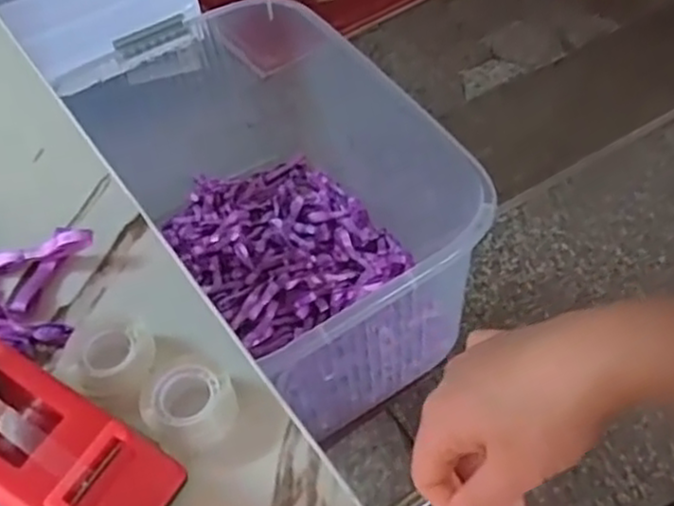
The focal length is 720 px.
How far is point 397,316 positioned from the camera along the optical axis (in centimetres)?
82.8

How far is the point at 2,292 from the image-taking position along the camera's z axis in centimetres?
46.6

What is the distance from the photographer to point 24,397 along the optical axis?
34.6 cm

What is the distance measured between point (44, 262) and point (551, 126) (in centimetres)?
136.0

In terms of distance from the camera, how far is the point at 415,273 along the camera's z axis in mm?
623

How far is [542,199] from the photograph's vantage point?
4.857 feet

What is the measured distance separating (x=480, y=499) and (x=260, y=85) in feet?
5.10

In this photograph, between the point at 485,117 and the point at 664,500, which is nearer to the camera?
the point at 664,500

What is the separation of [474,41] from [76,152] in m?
1.50

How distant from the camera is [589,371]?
0.27 metres

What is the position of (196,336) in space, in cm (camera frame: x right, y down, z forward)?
(-8.3, 5.0, 43.2)

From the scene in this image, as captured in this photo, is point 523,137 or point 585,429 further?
point 523,137

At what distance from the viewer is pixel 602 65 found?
1768mm

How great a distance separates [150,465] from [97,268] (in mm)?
173

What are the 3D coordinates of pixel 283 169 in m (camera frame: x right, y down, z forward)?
(-0.079, -0.124, 1.077)

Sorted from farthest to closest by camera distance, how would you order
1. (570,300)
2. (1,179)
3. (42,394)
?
(570,300)
(1,179)
(42,394)

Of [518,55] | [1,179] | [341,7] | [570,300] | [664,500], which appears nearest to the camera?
[1,179]

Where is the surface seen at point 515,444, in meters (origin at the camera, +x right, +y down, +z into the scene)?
(0.070, 0.075, 0.281)

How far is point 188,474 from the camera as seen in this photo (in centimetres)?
37.3

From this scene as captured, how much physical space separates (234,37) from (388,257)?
3.252ft

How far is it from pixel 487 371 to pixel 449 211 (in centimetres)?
76.4

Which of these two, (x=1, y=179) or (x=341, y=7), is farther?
(x=341, y=7)

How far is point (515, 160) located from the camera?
155.1cm
